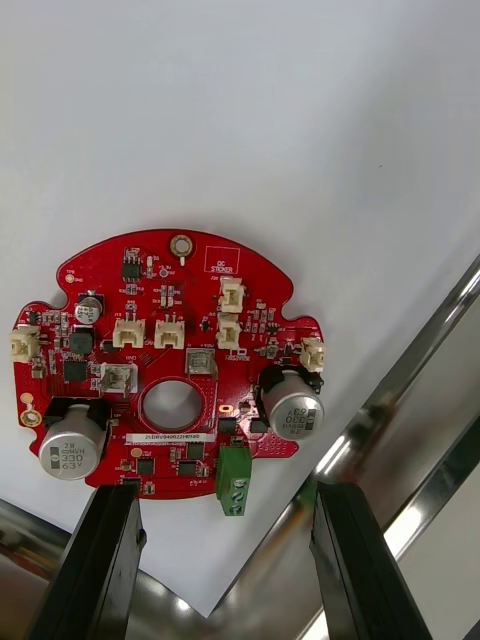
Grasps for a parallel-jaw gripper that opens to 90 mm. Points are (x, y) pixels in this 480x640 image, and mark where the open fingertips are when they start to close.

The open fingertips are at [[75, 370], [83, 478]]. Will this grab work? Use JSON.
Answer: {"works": true}

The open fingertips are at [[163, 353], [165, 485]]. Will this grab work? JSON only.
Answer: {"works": false, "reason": "misses"}

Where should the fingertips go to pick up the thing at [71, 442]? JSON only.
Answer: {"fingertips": [[9, 405], [142, 447]]}

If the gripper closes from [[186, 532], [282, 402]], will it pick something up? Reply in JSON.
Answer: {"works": false, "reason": "blocked"}

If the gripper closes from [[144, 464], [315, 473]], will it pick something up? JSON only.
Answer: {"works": true}

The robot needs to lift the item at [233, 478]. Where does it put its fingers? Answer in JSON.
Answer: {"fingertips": [[182, 472], [283, 469]]}

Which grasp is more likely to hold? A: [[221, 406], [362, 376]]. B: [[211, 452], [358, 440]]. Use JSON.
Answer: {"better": "A", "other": "misses"}

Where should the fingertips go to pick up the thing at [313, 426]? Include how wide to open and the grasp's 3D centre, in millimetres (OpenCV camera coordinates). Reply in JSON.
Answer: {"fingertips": [[228, 371], [348, 385]], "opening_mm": 38, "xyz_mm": [18, 20, 117]}

